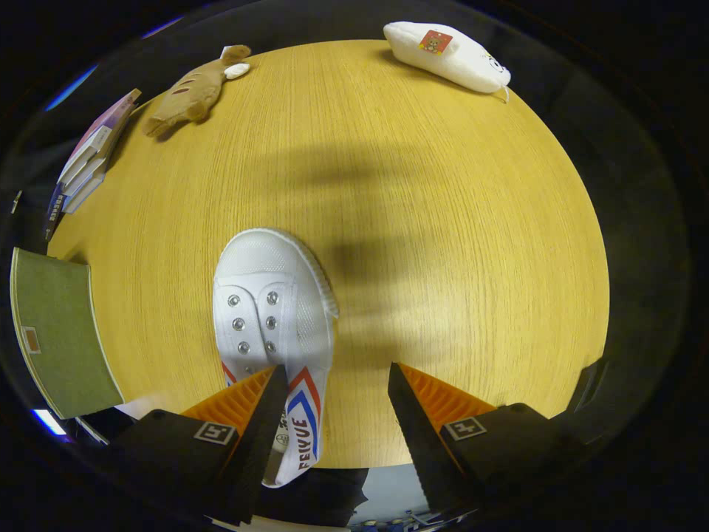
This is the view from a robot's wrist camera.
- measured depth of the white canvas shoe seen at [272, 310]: 6.2 in
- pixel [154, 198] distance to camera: 9.1 in
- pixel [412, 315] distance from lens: 7.4 in
